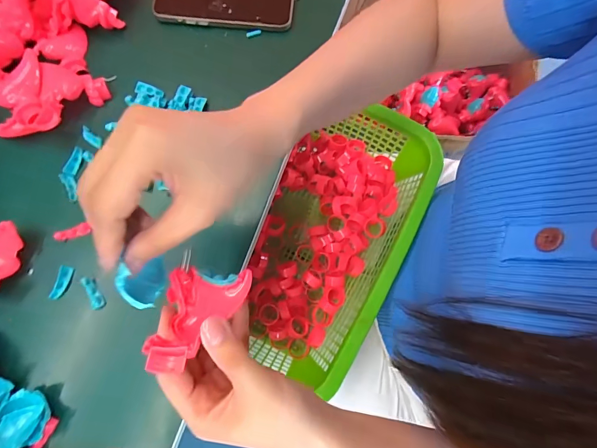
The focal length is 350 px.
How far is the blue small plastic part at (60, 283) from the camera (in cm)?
31.5
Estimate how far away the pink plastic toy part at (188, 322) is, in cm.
23.5
